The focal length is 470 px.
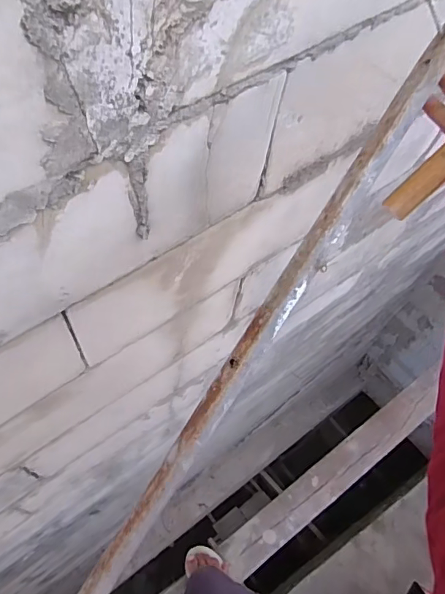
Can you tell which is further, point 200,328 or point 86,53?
point 200,328

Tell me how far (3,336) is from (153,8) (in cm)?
36.2

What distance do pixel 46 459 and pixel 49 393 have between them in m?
0.302

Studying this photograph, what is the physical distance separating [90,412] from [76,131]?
2.058 ft

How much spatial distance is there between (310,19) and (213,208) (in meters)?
0.234

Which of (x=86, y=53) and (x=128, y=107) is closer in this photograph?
(x=86, y=53)

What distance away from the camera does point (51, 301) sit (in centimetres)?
53.5

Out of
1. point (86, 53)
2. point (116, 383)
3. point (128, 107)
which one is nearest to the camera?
point (86, 53)

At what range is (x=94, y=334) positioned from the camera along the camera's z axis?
67.4 centimetres

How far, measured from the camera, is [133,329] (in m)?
0.741

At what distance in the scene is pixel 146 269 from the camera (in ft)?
2.054

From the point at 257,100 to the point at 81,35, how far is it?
24.0 centimetres

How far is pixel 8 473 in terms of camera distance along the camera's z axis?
83.4 centimetres

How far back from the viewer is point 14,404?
25.97 inches

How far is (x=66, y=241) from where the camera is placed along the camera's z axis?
1.572 feet

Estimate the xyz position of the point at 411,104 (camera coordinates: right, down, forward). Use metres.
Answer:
(0.166, -0.169, 0.453)

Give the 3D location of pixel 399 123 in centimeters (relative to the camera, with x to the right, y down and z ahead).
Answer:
(15.6, -15.2, 45.1)

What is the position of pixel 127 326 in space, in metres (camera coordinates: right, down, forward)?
(-0.154, 0.051, 0.720)

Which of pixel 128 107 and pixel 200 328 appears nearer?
pixel 128 107

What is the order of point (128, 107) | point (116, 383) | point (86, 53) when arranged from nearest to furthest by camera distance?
point (86, 53) < point (128, 107) < point (116, 383)

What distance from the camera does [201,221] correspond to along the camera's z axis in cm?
64.1

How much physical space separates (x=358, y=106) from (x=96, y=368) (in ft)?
1.827

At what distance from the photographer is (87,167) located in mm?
425
